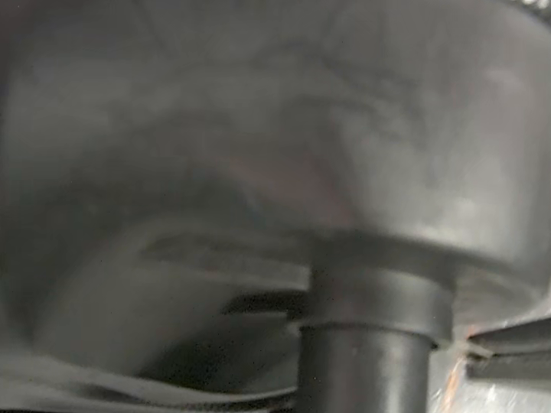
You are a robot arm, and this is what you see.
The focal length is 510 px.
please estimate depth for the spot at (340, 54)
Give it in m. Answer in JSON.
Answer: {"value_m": 0.047}
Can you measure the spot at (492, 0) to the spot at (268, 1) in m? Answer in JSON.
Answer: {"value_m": 0.020}
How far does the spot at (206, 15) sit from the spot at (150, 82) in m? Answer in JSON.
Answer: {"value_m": 0.008}
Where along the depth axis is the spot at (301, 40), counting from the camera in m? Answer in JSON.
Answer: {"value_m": 0.047}
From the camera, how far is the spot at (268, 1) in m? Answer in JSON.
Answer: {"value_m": 0.047}
